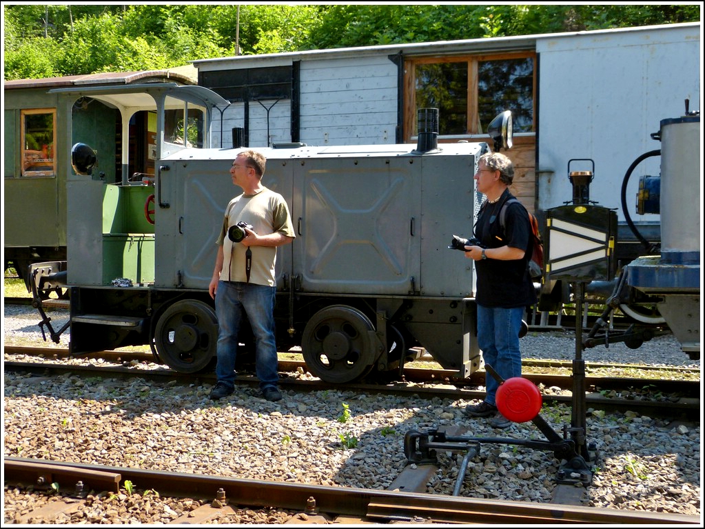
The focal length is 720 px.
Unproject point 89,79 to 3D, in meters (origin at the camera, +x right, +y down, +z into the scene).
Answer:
(-4.03, -2.83, 11.02)

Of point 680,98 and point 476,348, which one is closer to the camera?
point 476,348

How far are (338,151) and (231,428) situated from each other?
9.36 feet

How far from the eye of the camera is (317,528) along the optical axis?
3424 millimetres

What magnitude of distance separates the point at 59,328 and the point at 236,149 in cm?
452

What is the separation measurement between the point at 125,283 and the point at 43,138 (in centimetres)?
602

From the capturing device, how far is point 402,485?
13.3 ft

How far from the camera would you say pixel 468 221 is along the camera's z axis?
6.30 metres

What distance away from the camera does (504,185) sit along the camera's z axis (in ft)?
17.5

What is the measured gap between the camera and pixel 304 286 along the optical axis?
680 centimetres

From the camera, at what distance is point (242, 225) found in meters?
5.82

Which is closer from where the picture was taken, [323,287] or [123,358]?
[323,287]

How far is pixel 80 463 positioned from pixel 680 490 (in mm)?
3429

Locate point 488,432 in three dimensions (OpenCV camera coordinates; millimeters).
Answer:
(972, 1198, 5133)

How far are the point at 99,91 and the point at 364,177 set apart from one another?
2952 mm

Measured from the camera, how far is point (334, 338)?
21.4 ft

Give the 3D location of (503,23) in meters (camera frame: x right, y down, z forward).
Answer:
(4.64, -7.42, 22.16)

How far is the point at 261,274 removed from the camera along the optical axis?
5.98 meters

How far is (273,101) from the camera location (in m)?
11.9

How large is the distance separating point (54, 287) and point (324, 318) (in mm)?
3394

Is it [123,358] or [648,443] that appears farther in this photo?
[123,358]

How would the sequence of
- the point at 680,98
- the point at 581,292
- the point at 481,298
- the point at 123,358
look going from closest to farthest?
the point at 581,292 < the point at 481,298 < the point at 123,358 < the point at 680,98

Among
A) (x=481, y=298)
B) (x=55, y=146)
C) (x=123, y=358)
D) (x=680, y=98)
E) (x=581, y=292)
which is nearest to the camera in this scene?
(x=581, y=292)
